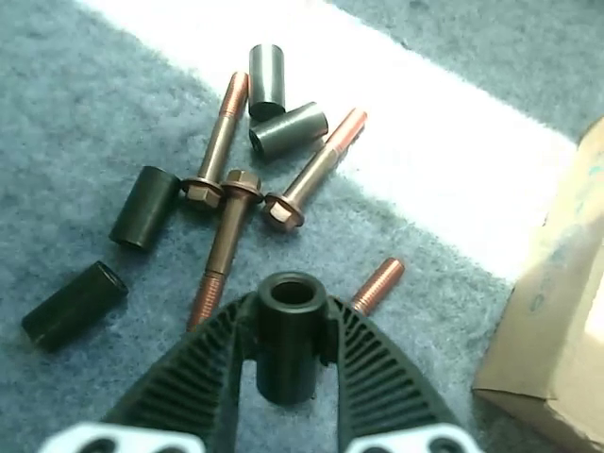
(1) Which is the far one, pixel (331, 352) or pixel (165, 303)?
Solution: pixel (165, 303)
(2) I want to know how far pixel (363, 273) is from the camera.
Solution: approximately 188 mm
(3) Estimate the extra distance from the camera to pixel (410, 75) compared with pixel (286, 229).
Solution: approximately 43 mm
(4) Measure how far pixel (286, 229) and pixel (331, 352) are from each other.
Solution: approximately 78 mm
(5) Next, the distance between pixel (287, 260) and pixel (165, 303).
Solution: approximately 53 mm
